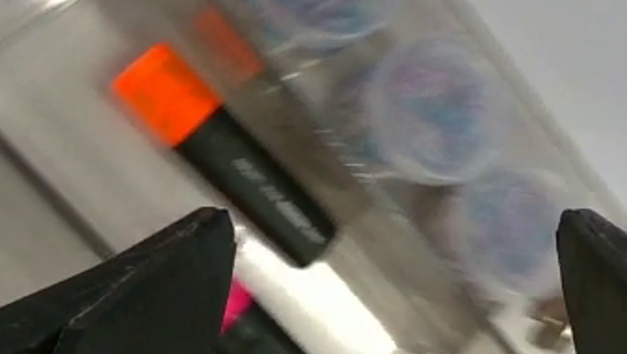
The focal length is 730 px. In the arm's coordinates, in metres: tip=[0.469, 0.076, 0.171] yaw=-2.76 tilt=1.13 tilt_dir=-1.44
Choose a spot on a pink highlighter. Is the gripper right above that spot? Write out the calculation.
Pink highlighter: at (257, 347)
Where the gripper would land: (217, 248)
Error right in the image ≈ 0.013 m
Error up in the image ≈ -0.038 m
Image right, in the arm's axes = (cos(yaw), sin(yaw)) = (cos(-2.76), sin(-2.76)) = (-0.928, -0.372)
Image up, in the arm's axes = (-sin(yaw), cos(yaw)) = (0.372, -0.928)
Move = error right × image right + error up × image up = 0.013 × (-0.928, -0.372) + (-0.038) × (0.372, -0.928) = (-0.026, 0.030) m
Target = tip + move = (0.469, 0.076) + (-0.026, 0.030) = (0.443, 0.106) m
Length of the move = √((-0.026)² + 0.030²) = 0.040 m
Lined up (within 0.02 m)? 0.040 ≥ 0.02, so no
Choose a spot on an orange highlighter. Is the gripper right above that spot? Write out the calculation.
Orange highlighter: at (162, 94)
Where the gripper would land: (217, 248)
Error right in the image ≈ -0.027 m
Error up in the image ≈ 0.056 m
Image right, in the arm's axes = (cos(yaw), sin(yaw)) = (cos(-2.76), sin(-2.76)) = (-0.928, -0.372)
Image up, in the arm's axes = (-sin(yaw), cos(yaw)) = (0.372, -0.928)
Move = error right × image right + error up × image up = -0.027 × (-0.928, -0.372) + 0.056 × (0.372, -0.928) = (0.046, -0.042) m
Target = tip + move = (0.469, 0.076) + (0.046, -0.042) = (0.515, 0.034) m
Length of the move = √(0.046² + (-0.042)²) = 0.062 m
Lined up (within 0.02 m)? 0.062 ≥ 0.02, so no
